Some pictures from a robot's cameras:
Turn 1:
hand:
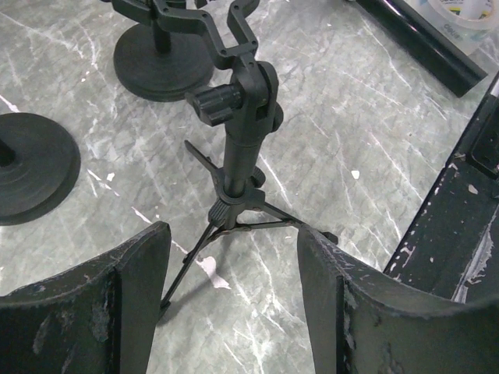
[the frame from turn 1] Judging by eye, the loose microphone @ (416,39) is 41 cm from the camera.
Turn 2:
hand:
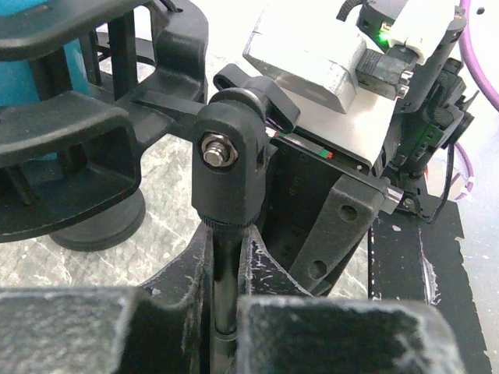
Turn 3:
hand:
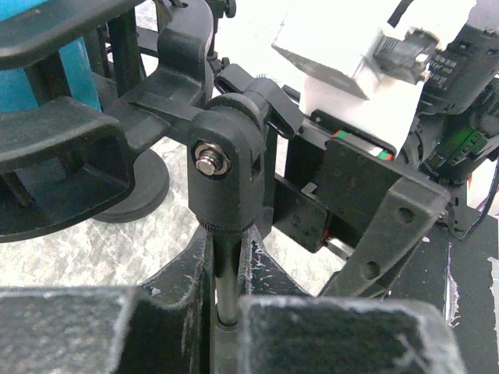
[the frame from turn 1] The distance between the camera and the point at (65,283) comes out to 8 cm.
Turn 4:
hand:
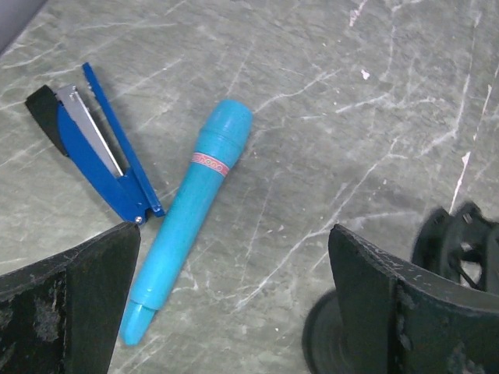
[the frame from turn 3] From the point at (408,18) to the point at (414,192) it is 7 cm.
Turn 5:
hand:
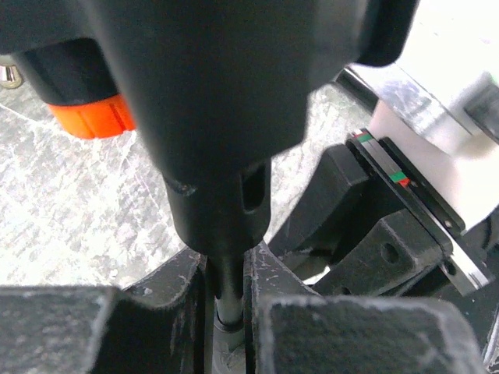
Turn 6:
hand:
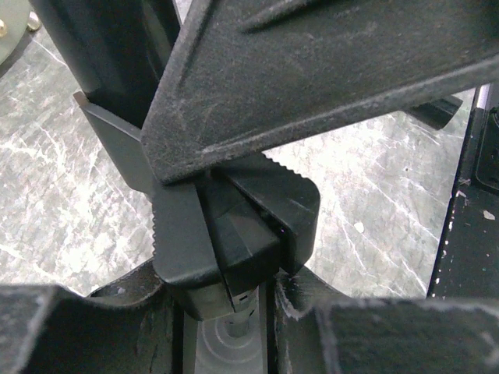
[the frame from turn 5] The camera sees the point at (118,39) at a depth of 4 cm.
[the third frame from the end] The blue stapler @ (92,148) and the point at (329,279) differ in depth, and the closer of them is the blue stapler @ (92,148).
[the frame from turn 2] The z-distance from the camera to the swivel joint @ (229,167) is 10 cm.
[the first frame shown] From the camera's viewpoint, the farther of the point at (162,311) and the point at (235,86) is the point at (162,311).
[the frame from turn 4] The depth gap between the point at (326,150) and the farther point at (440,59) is 7 cm.
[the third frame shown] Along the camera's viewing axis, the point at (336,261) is 38 cm out.
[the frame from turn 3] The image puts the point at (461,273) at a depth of 38 cm.
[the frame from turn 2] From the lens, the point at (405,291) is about 37 cm away.
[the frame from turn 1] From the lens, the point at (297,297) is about 29 cm away.
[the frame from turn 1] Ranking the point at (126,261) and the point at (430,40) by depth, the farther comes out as the point at (430,40).
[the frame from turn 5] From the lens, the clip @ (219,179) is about 6 cm away.
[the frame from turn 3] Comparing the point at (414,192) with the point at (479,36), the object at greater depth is the point at (479,36).
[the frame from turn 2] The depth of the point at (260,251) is 11 cm.
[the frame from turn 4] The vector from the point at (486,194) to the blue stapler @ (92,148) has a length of 48 cm.
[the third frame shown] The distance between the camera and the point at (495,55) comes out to 17 cm.
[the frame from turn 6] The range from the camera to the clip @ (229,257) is 7 cm.
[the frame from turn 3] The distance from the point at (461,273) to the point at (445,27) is 35 cm.
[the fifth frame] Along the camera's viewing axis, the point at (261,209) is 9 cm out.
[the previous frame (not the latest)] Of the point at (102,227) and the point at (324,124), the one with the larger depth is the point at (324,124).
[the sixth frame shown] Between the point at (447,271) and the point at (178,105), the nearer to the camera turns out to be the point at (178,105).
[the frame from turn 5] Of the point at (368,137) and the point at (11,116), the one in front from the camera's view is the point at (368,137).
